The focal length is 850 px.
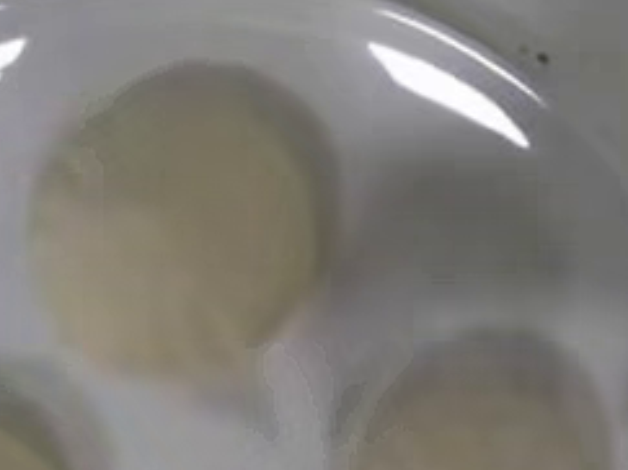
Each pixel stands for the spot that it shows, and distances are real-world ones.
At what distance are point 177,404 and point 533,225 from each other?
122mm

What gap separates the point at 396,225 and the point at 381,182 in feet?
0.05

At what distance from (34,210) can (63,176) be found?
0.045 ft

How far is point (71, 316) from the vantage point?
246mm

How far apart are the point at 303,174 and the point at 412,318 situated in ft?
0.18

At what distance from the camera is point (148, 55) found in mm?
259

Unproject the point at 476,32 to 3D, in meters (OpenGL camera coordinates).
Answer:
(0.055, 0.067, -0.283)

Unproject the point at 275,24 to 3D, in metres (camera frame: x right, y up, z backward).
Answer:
(-0.010, 0.061, -0.258)

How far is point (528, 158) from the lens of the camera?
0.26 metres

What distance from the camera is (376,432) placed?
0.26 m

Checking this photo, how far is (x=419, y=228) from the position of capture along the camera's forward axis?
26.5cm

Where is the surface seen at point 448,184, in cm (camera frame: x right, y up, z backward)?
(4.2, 1.5, -26.3)

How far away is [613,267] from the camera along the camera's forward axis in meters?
0.26

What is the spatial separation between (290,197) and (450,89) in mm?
60

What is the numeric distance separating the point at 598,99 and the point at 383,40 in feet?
0.26

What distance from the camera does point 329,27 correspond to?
10.14 inches

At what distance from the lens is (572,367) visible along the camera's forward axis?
10.21 inches

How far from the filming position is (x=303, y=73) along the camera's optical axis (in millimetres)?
261
